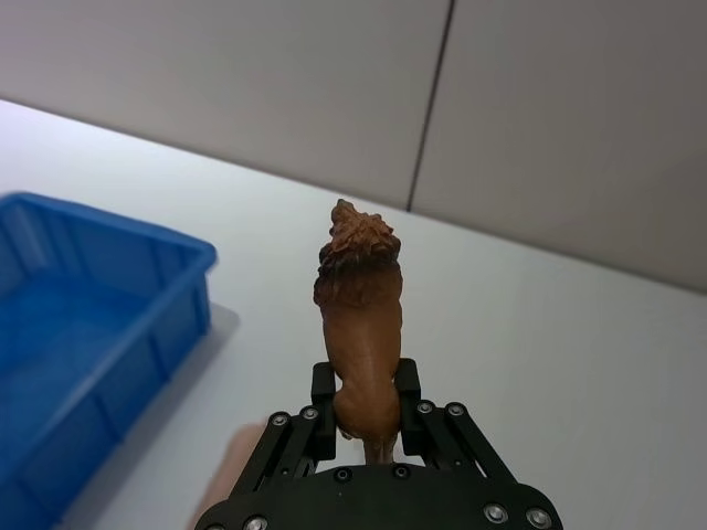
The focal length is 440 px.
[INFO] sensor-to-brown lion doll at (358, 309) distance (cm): 16
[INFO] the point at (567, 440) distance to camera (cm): 29
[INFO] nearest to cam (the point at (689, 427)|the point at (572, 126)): point at (689, 427)
